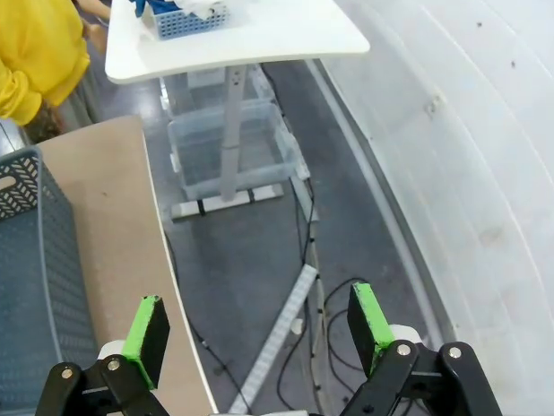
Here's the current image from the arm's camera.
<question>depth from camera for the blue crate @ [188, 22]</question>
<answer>About 23.0 inches.</answer>
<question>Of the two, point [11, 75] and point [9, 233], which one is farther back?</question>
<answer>Point [11, 75].</answer>
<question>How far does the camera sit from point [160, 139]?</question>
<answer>About 60.3 inches.</answer>
